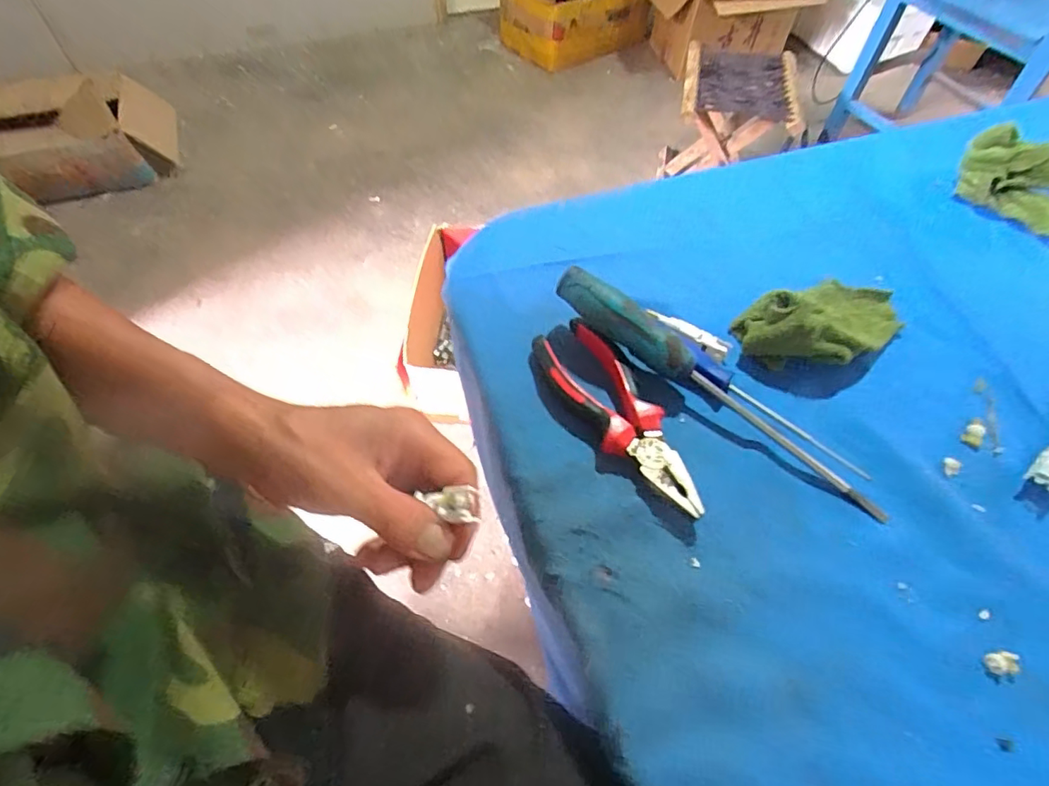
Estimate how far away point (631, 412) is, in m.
0.35
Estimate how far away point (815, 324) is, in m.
0.38
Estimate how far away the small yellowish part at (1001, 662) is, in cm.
28.8
